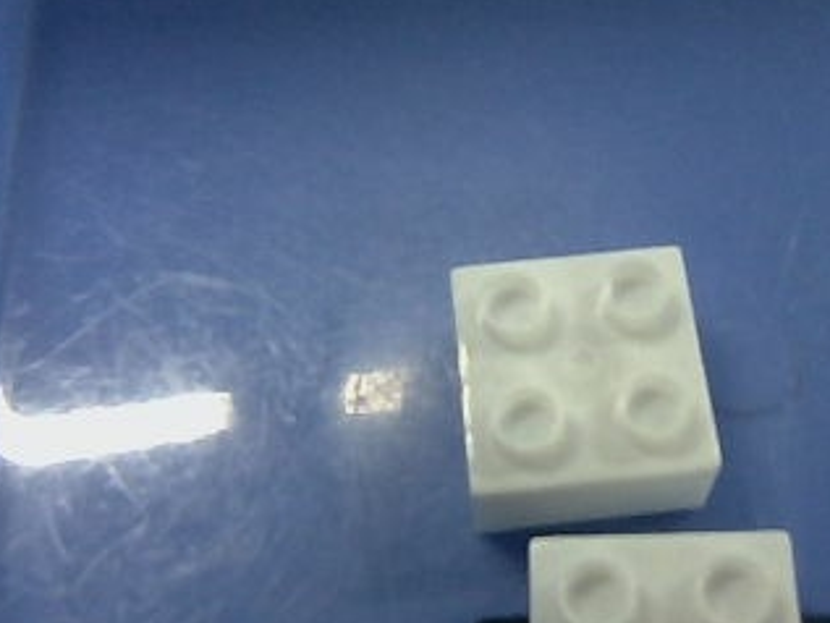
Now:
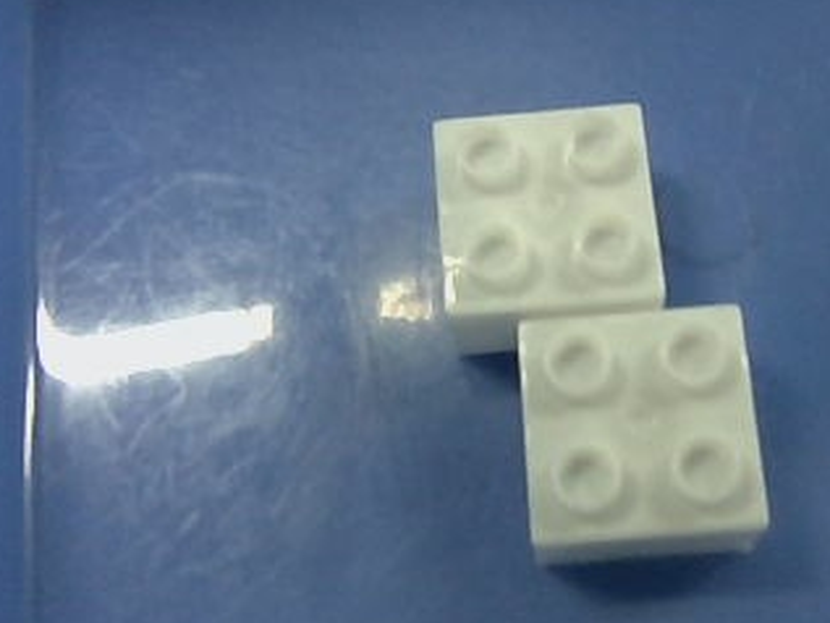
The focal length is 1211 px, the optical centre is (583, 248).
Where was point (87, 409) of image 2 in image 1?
[33, 534]
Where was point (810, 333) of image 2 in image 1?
out of view
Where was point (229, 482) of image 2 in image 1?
out of view
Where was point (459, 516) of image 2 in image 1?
out of view
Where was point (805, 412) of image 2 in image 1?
out of view
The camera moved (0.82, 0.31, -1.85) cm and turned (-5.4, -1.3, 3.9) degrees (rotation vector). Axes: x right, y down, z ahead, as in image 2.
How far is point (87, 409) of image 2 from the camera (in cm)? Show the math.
Same point in image 1: (33, 534)
Lens distortion: small
With the camera's turn undone = (33, 534) rotated by (5.4, 1.3, -3.9) degrees = (92, 448)
Parallax in y = 448 - 409 = 39 px
Pixels from centre = 448 - 248 = 200 px
Depth = (focal length * move down - pixels from centre * move ahead) / parallax = (1211 * 0.31 - 200 * (-1.85)) / 39 = (375.41 - (-370)) / 39 = 745.41 / 39 = 19.1 cm
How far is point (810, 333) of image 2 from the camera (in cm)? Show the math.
Same point in image 1: out of view, so can't triangulate
Estimated depth ≈ 19.3 cm
